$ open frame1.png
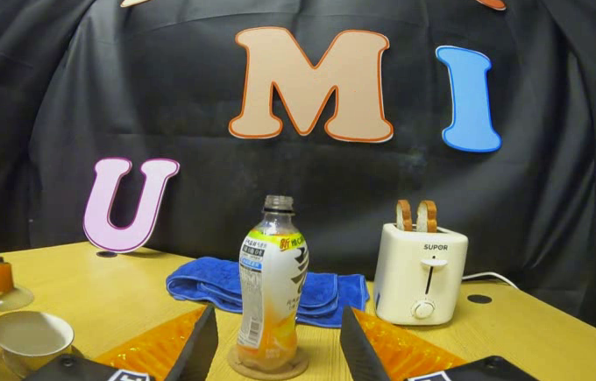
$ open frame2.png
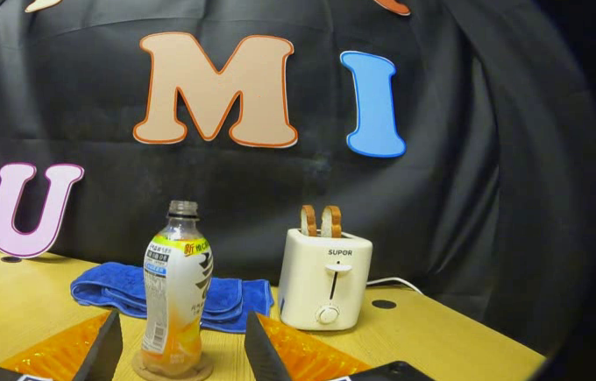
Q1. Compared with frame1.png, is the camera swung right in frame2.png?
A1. Yes

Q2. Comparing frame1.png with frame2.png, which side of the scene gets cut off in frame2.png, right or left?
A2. Left

